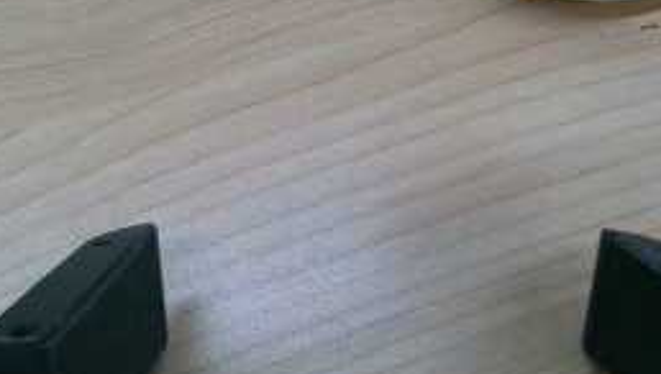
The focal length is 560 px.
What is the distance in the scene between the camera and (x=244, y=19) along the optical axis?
5.76 inches

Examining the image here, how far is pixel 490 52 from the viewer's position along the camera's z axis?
0.466 ft

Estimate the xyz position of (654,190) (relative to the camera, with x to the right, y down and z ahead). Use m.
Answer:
(0.070, 0.001, 0.121)

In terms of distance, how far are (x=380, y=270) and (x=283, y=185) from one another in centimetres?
2.8

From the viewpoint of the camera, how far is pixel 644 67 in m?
0.141

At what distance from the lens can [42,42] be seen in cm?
14.1

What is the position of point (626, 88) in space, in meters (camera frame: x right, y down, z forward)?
(0.072, -0.024, 0.137)

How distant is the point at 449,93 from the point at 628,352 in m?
0.073

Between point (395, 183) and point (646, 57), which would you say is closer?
point (395, 183)

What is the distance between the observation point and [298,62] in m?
0.139

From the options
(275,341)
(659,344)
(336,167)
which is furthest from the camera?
(336,167)

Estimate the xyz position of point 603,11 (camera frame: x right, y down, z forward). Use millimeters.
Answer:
(72, -46, 152)

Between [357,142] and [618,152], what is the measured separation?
0.194 feet

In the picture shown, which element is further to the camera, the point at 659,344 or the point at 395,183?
the point at 395,183

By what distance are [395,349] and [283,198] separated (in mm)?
39

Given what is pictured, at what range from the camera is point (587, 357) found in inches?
3.97

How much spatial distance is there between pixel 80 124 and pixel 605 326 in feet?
0.375

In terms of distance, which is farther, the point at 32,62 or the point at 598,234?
the point at 32,62

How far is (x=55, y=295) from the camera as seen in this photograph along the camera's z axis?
6.7cm

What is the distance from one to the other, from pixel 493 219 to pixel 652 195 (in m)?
0.036

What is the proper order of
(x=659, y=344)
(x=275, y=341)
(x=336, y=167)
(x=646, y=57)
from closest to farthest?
(x=659, y=344), (x=275, y=341), (x=336, y=167), (x=646, y=57)

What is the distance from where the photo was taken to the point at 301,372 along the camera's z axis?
0.325ft

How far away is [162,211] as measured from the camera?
0.379 feet
